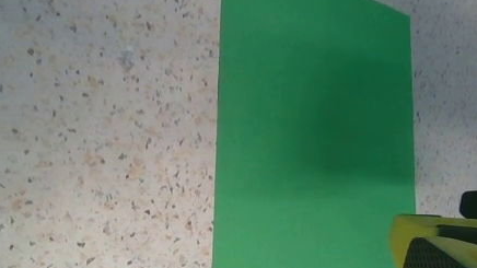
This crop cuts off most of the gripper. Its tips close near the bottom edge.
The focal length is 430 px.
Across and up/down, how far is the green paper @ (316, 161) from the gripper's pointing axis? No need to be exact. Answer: right 7 centimetres / down 7 centimetres
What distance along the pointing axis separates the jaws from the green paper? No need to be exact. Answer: approx. 14 centimetres
